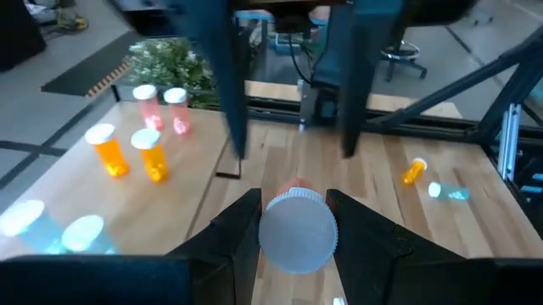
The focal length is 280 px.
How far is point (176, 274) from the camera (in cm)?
3.4
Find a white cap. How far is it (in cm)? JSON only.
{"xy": [146, 136], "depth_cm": 28.9}
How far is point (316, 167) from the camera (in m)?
0.558
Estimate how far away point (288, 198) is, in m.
0.090
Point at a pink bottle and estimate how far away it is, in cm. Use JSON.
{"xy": [176, 94], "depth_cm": 35.4}
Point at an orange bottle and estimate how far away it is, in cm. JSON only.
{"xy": [100, 139], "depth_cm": 28.7}
